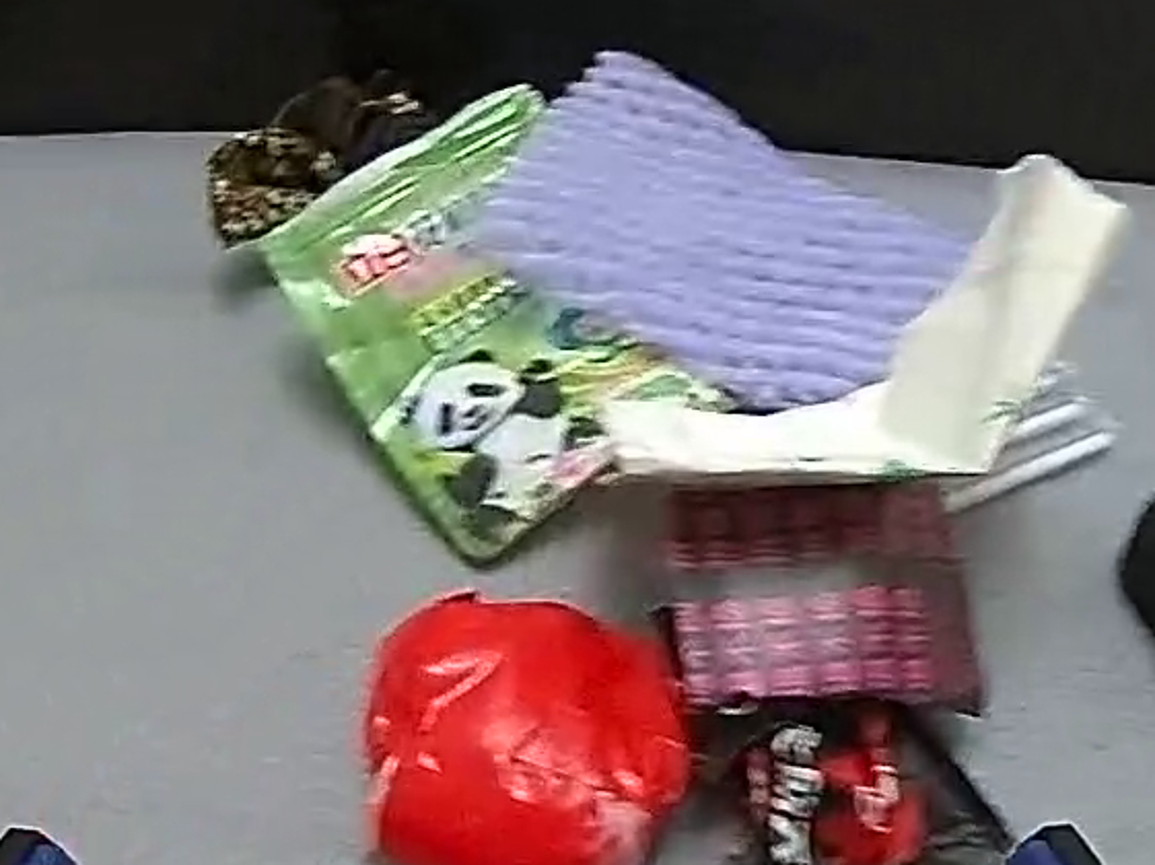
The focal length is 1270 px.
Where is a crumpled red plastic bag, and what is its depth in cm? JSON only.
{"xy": [526, 758], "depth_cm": 26.5}
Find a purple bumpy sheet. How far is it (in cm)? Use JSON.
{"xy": [707, 241], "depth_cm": 35.6}
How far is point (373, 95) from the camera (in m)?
0.428
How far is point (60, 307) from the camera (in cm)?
40.5
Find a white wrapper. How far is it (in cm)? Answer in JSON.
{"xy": [960, 369], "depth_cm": 28.4}
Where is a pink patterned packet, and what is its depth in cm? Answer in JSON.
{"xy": [824, 612], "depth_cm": 27.4}
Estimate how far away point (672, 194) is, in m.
0.358
